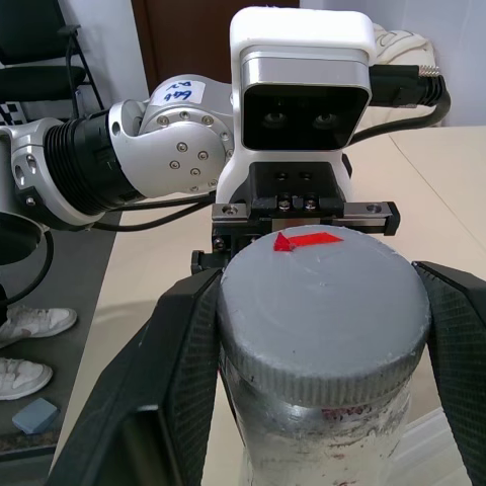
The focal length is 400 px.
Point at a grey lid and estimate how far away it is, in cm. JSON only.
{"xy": [326, 323], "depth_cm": 8.4}
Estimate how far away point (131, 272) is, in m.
0.40
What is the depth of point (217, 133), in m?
0.23
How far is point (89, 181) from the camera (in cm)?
23.9
